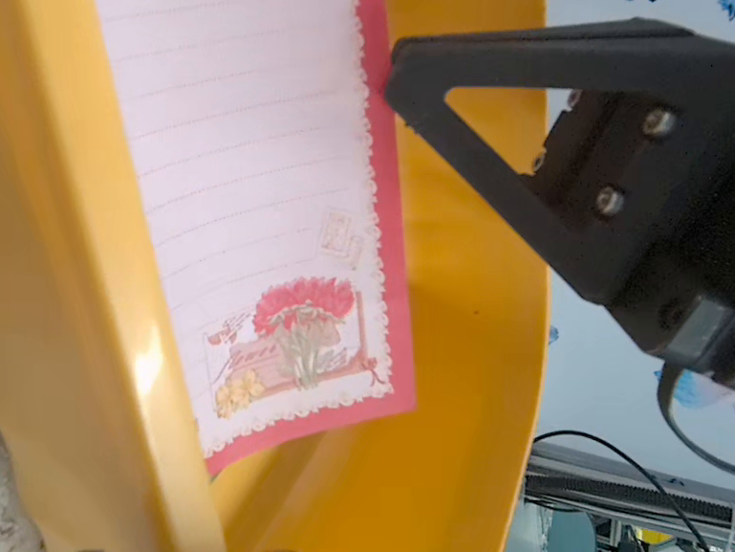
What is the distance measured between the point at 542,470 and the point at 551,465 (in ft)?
0.035

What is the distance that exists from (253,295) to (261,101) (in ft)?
0.155

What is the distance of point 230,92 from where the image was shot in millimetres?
148

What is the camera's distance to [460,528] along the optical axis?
259 millimetres

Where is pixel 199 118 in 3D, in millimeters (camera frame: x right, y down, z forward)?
(-39, -34, 144)

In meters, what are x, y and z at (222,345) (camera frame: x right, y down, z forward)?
(-0.038, 0.017, 0.167)

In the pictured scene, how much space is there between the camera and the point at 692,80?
162 mm

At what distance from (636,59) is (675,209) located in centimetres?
3.4

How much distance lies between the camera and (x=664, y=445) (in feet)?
2.429

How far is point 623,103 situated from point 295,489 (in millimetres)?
162

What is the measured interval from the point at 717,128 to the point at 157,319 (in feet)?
0.463

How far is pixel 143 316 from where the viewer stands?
65 millimetres

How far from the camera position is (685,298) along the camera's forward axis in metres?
0.174

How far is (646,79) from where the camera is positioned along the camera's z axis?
0.537 feet

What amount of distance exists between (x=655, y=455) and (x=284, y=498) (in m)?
0.593

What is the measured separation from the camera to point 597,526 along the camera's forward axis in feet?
2.564

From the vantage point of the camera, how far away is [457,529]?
259 mm

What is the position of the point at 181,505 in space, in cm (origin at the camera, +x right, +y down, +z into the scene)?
(-2.2, 2.5, 7.5)
